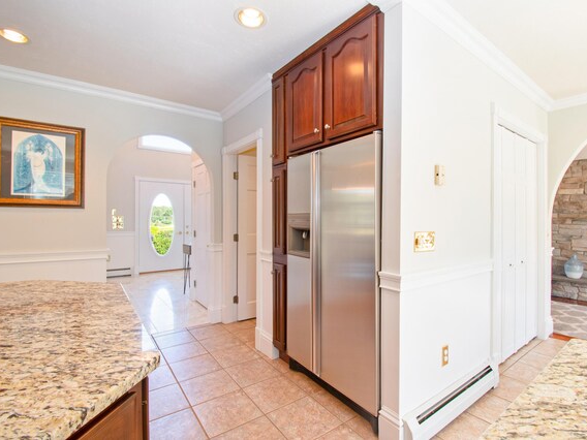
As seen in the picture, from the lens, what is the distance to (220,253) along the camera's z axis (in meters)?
3.63

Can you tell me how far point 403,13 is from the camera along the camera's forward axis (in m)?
1.61

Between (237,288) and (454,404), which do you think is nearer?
(454,404)

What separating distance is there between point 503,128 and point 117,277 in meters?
6.83

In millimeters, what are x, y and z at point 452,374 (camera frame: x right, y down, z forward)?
(1024, 994, 1933)

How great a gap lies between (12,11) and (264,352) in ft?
9.82

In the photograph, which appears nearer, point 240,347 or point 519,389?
point 519,389

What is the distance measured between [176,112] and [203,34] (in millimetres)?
1502

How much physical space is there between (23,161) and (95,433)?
2.88 metres

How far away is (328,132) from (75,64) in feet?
7.01

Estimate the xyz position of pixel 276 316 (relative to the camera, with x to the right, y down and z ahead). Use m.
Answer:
(-0.14, 0.84, 2.66)

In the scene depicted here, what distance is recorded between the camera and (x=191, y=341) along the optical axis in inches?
123

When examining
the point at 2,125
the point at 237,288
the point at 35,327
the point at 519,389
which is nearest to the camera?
the point at 35,327

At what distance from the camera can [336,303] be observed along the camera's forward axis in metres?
1.99

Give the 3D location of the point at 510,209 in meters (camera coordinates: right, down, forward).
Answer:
(1.87, -0.09, 2.56)

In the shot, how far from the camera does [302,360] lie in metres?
2.31

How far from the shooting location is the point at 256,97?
2982mm

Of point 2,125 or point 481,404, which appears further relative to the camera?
point 2,125

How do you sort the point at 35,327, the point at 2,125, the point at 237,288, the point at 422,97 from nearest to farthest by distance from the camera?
the point at 35,327
the point at 422,97
the point at 2,125
the point at 237,288

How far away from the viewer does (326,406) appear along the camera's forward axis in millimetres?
2011

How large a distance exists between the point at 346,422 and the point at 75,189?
117 inches

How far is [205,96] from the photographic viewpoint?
3.14 m

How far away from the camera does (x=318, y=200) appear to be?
209cm
